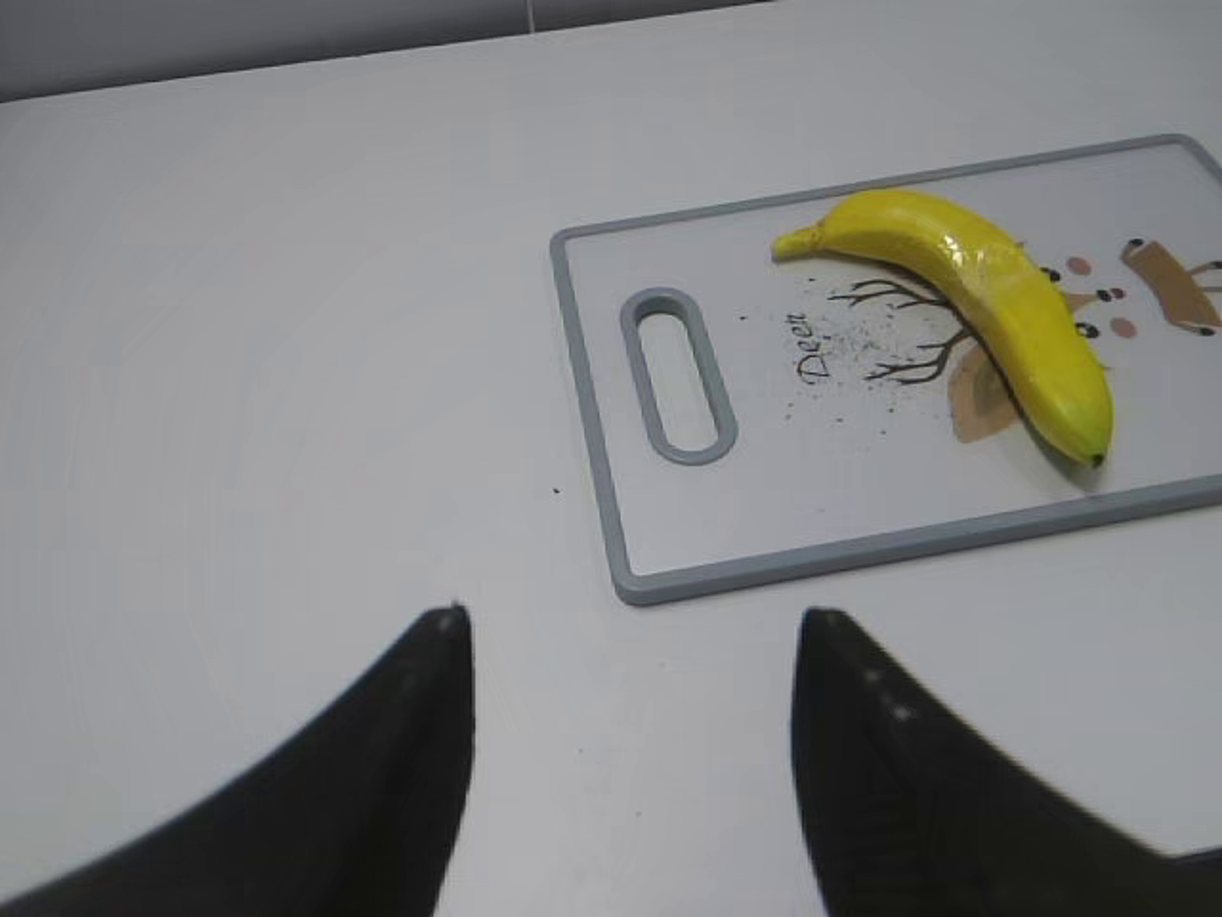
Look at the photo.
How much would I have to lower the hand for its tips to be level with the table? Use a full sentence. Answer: The fingertips are 0.224 m off the table.
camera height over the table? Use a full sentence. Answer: The lens's height over the table is 0.339 m.
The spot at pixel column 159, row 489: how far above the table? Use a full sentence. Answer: Relative to the table, the height of the spot at pixel column 159, row 489 is 0.000 m.
